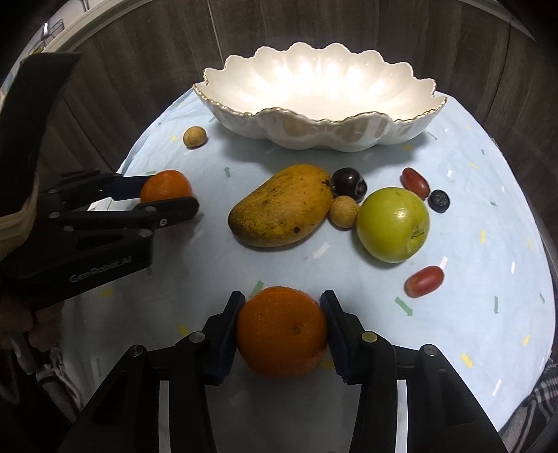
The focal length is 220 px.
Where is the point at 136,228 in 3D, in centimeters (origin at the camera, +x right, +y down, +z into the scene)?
(-7.8, -0.6, 9.7)

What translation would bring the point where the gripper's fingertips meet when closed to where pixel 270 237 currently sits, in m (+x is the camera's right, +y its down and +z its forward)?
(-0.008, -0.038, 0.000)

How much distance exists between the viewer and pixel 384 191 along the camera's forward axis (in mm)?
117

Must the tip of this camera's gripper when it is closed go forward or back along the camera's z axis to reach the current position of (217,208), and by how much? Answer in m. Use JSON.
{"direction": "forward", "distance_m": 0.043}

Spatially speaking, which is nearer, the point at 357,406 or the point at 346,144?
the point at 357,406

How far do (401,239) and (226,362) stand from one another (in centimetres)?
10.6

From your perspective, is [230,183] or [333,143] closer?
[333,143]

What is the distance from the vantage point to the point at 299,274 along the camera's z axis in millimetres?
138

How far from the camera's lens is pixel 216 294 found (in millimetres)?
136

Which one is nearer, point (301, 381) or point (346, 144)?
point (301, 381)

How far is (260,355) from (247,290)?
58mm

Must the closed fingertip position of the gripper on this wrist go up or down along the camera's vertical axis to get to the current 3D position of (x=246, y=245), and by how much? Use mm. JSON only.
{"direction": "up", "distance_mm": 32}

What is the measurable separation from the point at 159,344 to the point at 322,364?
0.11 m

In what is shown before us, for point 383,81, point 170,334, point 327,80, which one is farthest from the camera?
point 327,80

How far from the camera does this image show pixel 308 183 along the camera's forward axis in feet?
0.43

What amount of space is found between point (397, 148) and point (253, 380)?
9.56 inches

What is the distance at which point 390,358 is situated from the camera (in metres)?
0.06

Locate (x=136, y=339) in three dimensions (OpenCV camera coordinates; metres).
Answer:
(-0.109, 0.075, 0.121)

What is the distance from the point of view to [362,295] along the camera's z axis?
0.413 ft

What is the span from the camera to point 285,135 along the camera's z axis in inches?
5.67

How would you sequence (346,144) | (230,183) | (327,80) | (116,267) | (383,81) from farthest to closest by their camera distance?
(327,80), (383,81), (230,183), (346,144), (116,267)

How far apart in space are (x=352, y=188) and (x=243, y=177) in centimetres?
9.6

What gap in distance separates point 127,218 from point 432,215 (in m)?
0.22

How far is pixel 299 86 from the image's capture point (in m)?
0.27

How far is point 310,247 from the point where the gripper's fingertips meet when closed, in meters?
0.04

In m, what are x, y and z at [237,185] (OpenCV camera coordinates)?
(-0.039, -0.048, 0.182)

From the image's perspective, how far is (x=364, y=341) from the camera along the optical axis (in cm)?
7.1
